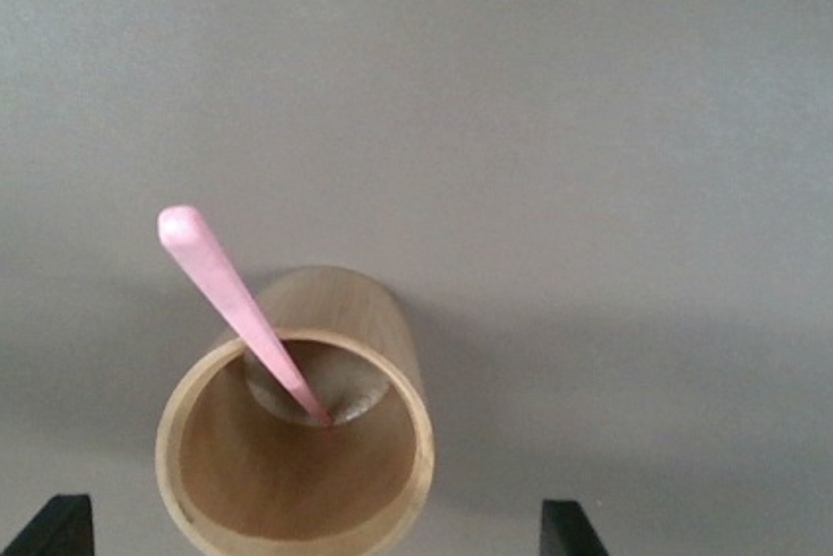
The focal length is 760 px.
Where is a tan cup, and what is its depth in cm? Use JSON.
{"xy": [279, 498], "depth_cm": 27.4}
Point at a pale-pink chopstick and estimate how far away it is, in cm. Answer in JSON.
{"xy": [187, 238], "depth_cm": 14.0}
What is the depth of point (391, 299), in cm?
34.6
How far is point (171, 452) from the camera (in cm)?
23.7
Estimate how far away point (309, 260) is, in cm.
34.8
